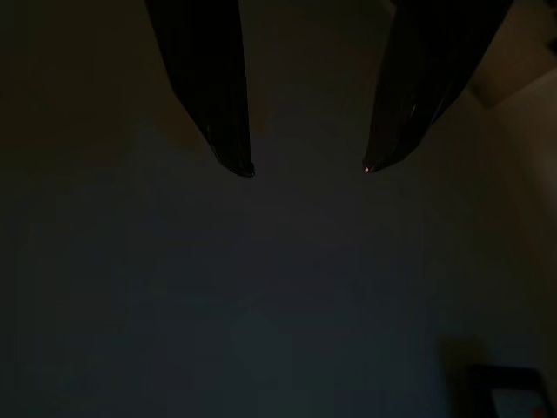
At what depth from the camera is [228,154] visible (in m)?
0.093

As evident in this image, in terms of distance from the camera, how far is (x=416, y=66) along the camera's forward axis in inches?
2.76

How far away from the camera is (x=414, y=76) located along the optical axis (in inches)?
2.82

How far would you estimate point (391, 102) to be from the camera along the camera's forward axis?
84 millimetres

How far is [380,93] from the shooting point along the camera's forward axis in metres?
0.093

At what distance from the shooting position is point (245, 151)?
0.094 meters

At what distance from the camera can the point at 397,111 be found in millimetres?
82

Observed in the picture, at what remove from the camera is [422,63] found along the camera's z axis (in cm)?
6.8
